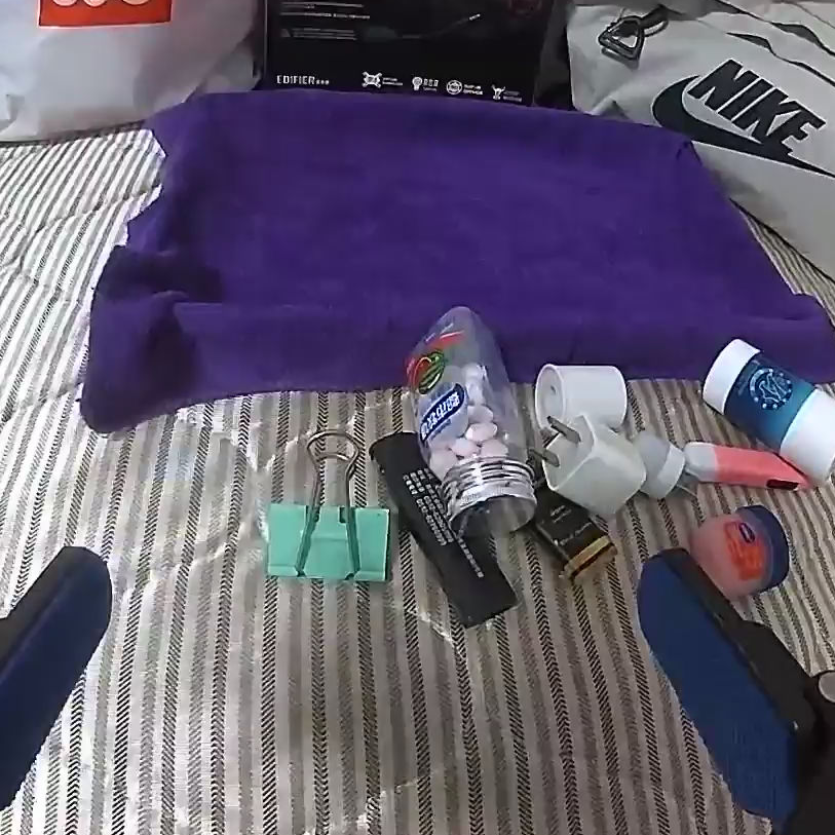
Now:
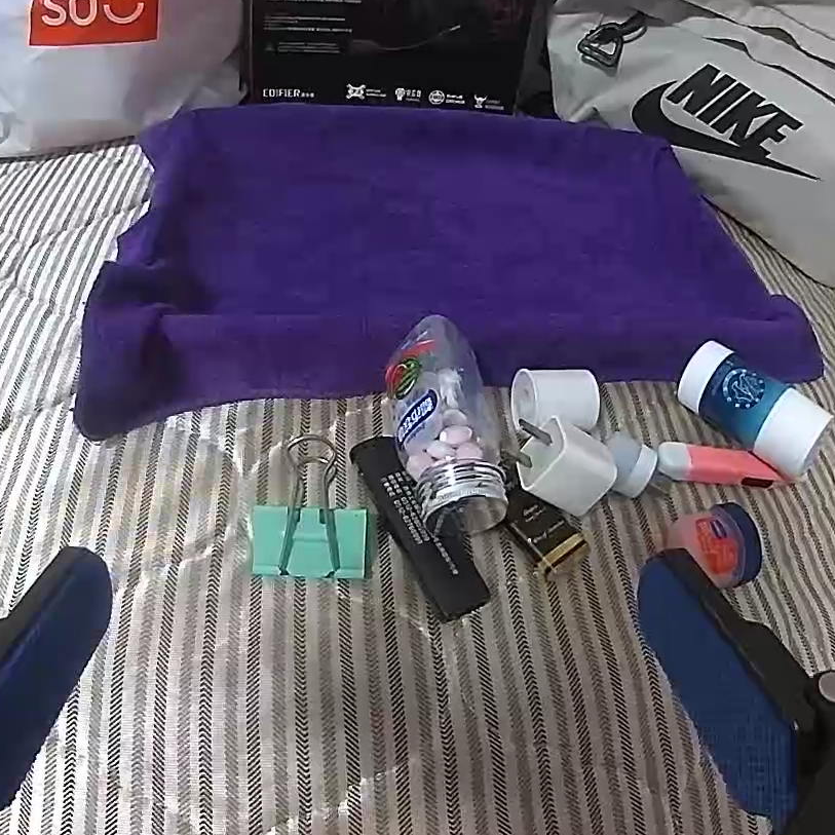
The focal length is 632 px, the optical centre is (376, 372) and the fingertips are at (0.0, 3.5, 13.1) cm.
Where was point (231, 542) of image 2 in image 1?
[245, 542]
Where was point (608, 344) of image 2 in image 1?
[629, 342]
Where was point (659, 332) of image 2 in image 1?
[683, 330]
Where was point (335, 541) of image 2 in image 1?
[355, 542]
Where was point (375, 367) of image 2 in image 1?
[394, 360]
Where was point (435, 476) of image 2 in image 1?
[461, 475]
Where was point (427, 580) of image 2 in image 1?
[451, 583]
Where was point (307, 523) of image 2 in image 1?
[327, 522]
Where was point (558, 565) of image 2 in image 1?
[585, 568]
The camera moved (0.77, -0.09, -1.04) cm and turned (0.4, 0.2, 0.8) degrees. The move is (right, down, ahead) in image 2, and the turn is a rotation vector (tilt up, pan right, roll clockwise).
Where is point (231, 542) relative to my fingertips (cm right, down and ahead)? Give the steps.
In image 1: (245, 542)
Lens distortion: too large to triangulate
Estimated depth ~ 23.1 cm
Right of the camera ~ -5.5 cm
Down from the camera ~ 6.5 cm
Offset = (right, down, depth) - fingertips = (-5.5, 6.5, 23.1) - (0.0, 3.5, 13.1) = (-5.5, 3.0, 10.0) cm
Between the fingers? no
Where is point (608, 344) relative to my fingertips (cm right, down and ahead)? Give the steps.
In image 1: (629, 342)
Lens distortion: too large to triangulate
Estimated depth ~ 27.7 cm
Right of the camera ~ 10.7 cm
Down from the camera ~ -1.3 cm
Offset = (right, down, depth) - fingertips = (10.7, -1.3, 27.7) - (0.0, 3.5, 13.1) = (10.7, -4.8, 14.6) cm
Between the fingers? no
